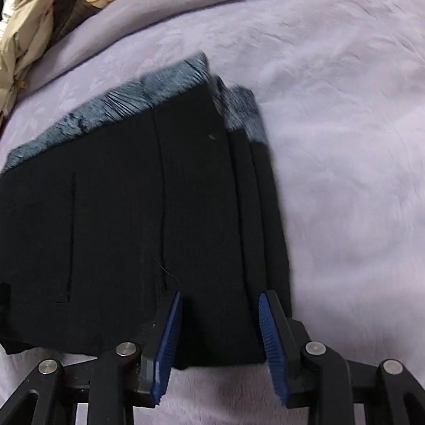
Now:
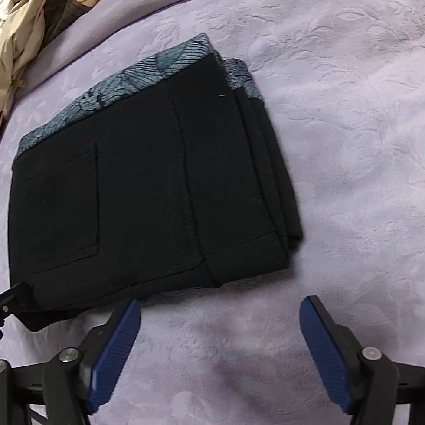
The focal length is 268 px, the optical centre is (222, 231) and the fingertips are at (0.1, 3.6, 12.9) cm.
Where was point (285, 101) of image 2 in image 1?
[294, 144]
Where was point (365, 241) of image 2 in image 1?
[360, 331]
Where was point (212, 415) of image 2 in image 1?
out of view
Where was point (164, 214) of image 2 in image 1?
[135, 277]
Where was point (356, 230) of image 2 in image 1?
[353, 316]
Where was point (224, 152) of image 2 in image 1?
[209, 213]
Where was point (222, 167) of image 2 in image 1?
[205, 232]
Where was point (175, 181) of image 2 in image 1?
[150, 241]
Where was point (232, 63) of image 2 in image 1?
[236, 93]
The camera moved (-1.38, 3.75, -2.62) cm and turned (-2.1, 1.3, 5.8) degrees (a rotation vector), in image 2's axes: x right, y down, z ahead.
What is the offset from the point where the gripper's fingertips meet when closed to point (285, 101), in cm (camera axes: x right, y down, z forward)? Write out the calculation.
In image 1: (294, 144)
Lens distortion: too large to triangulate
Depth ≈ 20.1 cm
Right of the camera ≈ 5.3 cm
Down from the camera ≈ -10.9 cm
From the fingertips = (right, down, depth) − fingertips = (5.3, -10.9, 20.1) − (0.1, 3.6, 12.9) = (5.2, -14.5, 7.2) cm
Is that point where the fingertips would close? no
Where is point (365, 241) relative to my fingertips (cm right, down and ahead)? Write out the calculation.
In image 1: (360, 331)
Lens distortion: too large to triangulate
Depth ≈ 16.8 cm
Right of the camera ≈ 10.1 cm
Down from the camera ≈ 0.7 cm
From the fingertips = (right, down, depth) − fingertips = (10.1, 0.7, 16.8) − (0.1, 3.6, 12.9) = (10.0, -2.9, 3.9) cm
Is that point where the fingertips would close? no
